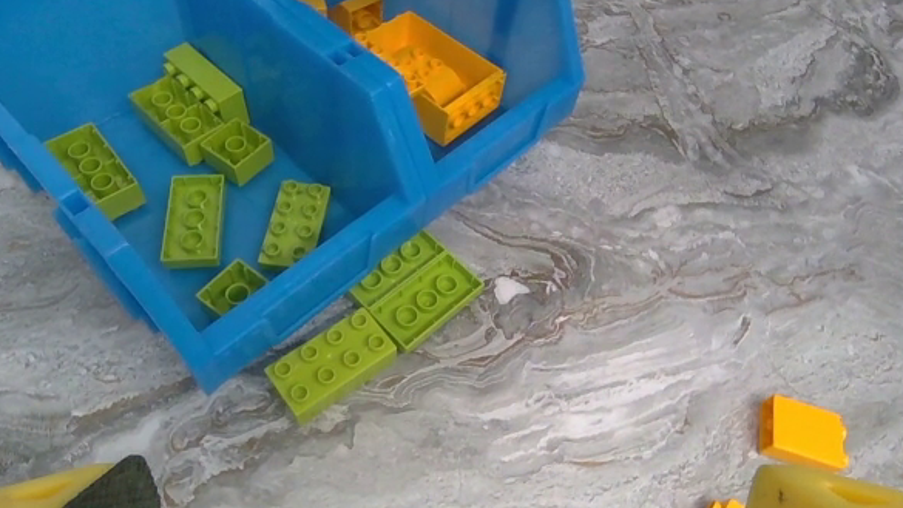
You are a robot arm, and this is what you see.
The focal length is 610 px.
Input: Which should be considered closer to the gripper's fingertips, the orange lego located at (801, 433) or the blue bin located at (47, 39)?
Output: The orange lego.
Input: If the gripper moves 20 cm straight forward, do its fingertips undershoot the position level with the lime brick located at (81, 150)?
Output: Yes.
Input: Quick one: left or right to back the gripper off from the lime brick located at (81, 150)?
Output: Right.
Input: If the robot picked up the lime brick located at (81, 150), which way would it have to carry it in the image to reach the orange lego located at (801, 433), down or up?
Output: Down.
